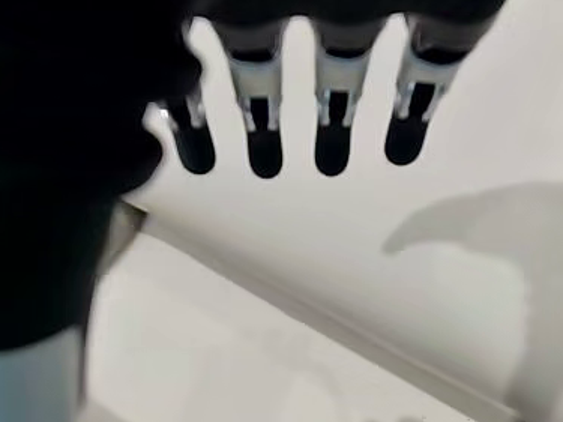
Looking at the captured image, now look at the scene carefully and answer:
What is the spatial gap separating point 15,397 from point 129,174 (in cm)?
3.2

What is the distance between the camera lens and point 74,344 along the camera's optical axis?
2.52 inches

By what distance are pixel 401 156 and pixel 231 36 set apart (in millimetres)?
84

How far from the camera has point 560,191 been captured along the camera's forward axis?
0.234 metres

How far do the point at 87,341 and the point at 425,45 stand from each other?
9.2 cm

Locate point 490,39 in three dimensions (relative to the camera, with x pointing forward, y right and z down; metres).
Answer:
(0.264, 0.115, -0.093)

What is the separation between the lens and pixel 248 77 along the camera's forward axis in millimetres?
137

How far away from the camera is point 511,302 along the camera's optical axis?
24.3 cm

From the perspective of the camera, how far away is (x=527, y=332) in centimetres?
23.7

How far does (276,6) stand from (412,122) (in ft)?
0.277

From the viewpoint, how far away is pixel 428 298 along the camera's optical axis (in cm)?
27.7

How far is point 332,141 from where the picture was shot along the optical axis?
0.547 feet

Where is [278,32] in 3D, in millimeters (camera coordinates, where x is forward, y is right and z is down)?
(112, -1, -40)

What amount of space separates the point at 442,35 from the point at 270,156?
0.088 m

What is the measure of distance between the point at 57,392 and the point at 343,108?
11.6 centimetres

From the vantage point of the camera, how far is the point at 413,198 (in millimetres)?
286

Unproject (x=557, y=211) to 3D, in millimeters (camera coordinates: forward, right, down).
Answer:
(234, 139, 0)

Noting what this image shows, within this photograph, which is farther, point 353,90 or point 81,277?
point 353,90

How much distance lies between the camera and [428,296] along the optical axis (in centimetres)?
27.7
